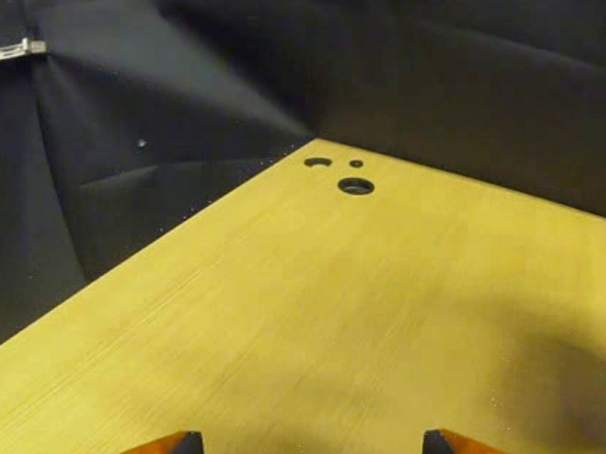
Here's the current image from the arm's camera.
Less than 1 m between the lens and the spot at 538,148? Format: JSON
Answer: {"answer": true}
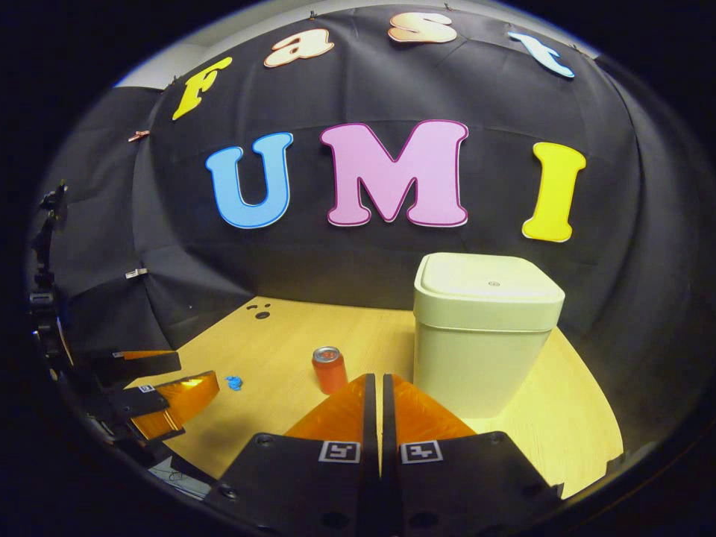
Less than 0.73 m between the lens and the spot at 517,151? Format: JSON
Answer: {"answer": true}
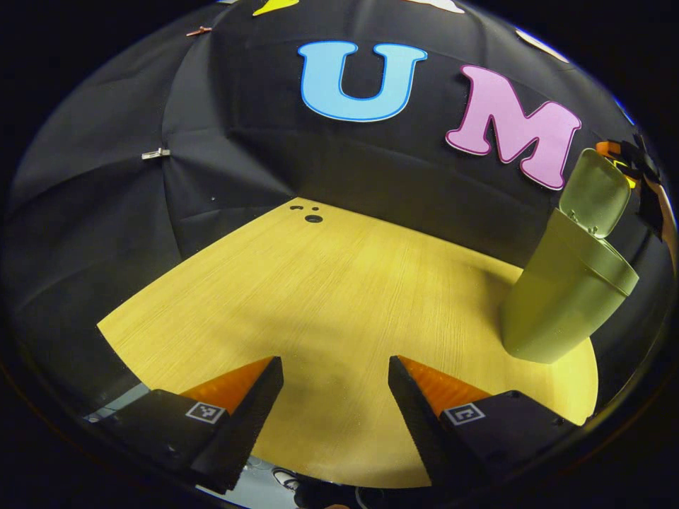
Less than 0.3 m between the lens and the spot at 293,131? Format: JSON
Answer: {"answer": false}
